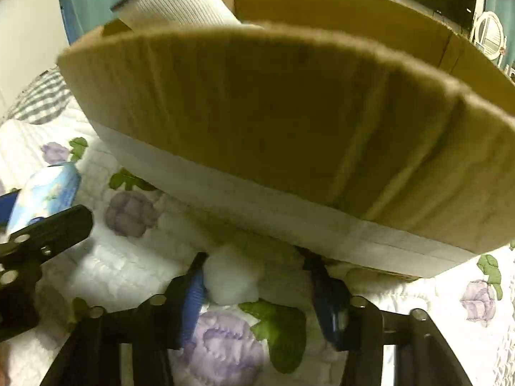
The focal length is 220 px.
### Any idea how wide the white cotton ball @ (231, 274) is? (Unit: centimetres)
3.0 cm

